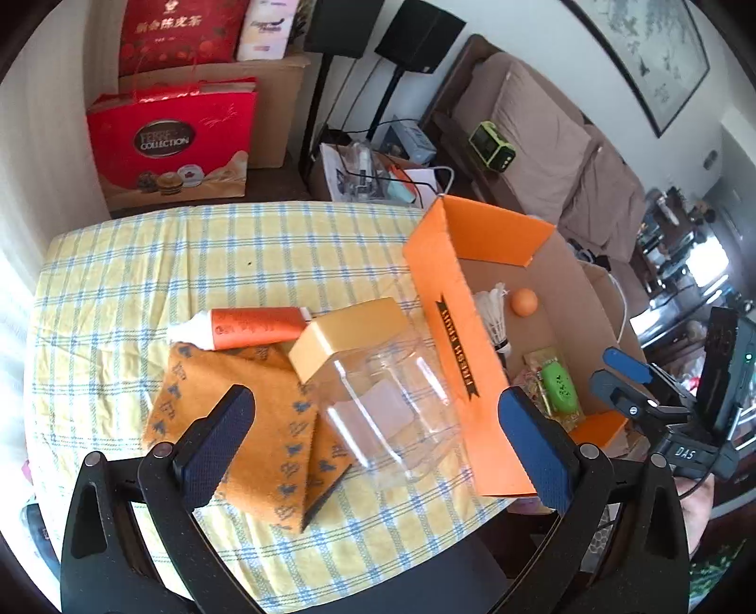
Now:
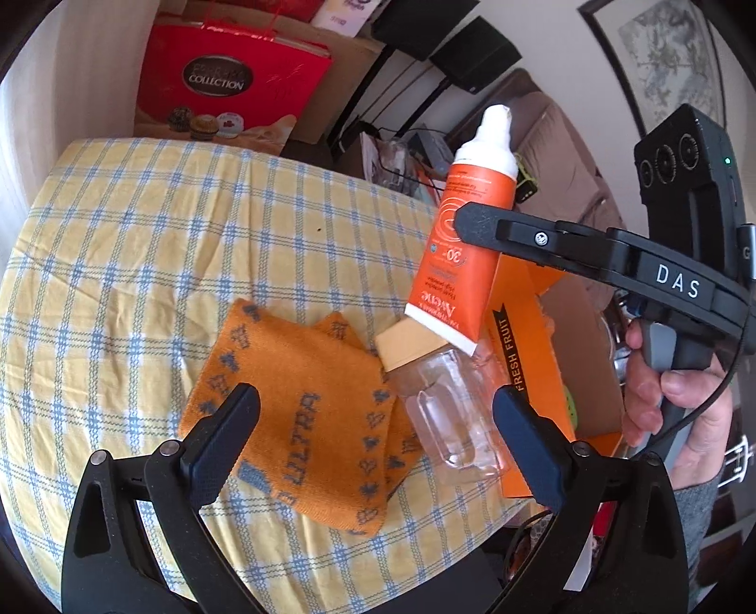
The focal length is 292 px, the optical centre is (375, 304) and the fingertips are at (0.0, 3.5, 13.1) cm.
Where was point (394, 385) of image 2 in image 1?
[314, 395]
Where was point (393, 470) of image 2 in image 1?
[324, 473]
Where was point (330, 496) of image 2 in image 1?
[252, 495]
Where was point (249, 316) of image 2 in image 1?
[183, 354]
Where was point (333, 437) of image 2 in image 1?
[255, 445]
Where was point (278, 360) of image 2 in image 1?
[207, 385]
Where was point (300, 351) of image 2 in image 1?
[224, 376]
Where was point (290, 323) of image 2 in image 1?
[214, 355]
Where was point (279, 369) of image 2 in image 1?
[209, 392]
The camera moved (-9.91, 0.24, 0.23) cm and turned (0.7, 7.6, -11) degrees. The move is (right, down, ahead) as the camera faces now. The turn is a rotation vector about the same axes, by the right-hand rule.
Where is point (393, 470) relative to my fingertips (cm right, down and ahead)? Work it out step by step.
In image 1: (324, 473)
Lens distortion: too large to triangulate
Estimated depth ≈ 17.8 cm
Right of the camera ≈ 1.2 cm
Down from the camera ≈ 11.4 cm
Offset = (right, down, depth) - fingertips = (1.2, 11.4, 17.8) - (0.0, 3.5, 13.1) = (1.2, 7.9, 4.7) cm
Would closing now pinch that exact spot? no
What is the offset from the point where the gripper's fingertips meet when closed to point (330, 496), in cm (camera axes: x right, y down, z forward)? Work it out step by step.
In image 1: (252, 495)
Lens distortion: too large to triangulate
Estimated depth ≈ 13.3 cm
Right of the camera ≈ -2.4 cm
Down from the camera ≈ 10.5 cm
Offset = (right, down, depth) - fingertips = (-2.4, 10.5, 13.3) - (0.0, 3.5, 13.1) = (-2.4, 7.0, 0.2) cm
Would closing now pinch that exact spot? no
